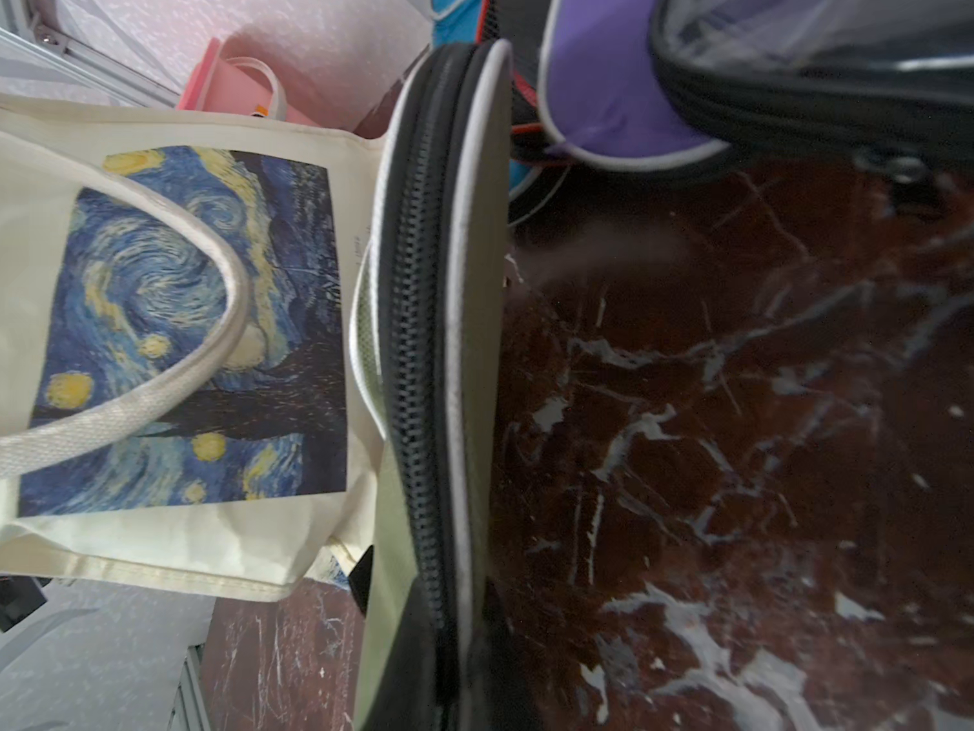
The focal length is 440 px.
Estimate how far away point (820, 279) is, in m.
0.14
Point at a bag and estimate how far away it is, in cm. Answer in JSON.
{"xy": [189, 474], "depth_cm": 21.0}
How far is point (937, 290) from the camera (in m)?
0.12
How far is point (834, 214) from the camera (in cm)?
14.3
